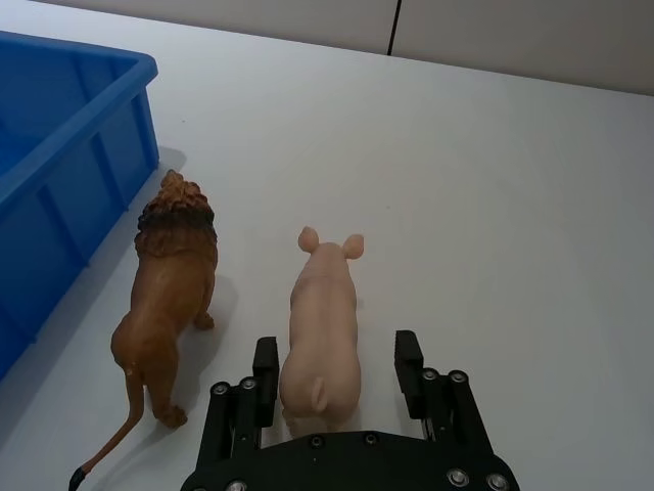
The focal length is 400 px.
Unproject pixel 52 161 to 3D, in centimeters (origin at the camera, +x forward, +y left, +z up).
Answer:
(17.4, 11.9, 3.7)

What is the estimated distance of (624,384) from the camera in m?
0.206

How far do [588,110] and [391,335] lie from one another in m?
0.387

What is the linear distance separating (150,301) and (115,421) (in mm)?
60

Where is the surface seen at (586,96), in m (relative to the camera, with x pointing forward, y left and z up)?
(0.460, -0.301, 0.173)

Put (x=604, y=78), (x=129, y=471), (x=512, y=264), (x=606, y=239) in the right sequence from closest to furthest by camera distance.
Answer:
(x=129, y=471), (x=512, y=264), (x=606, y=239), (x=604, y=78)

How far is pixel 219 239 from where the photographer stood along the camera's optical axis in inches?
9.85

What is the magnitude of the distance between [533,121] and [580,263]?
0.201 meters

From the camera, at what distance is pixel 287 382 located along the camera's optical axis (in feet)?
0.481

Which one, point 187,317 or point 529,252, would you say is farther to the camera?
point 529,252

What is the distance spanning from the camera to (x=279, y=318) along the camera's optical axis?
0.214m

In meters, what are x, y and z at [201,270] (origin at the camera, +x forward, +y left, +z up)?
(0.166, 0.051, -0.010)

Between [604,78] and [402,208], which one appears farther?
[604,78]

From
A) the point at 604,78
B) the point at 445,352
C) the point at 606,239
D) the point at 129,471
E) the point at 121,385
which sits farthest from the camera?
the point at 604,78

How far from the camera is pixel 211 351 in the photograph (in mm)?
196

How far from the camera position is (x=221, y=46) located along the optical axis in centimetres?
45.3

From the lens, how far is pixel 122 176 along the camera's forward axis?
0.797 feet

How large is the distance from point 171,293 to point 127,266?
89 millimetres

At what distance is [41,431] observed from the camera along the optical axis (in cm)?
16.2

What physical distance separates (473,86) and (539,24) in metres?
0.103

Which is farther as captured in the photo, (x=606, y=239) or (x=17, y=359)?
(x=606, y=239)

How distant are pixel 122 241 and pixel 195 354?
0.091m

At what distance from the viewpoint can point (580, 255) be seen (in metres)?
0.272
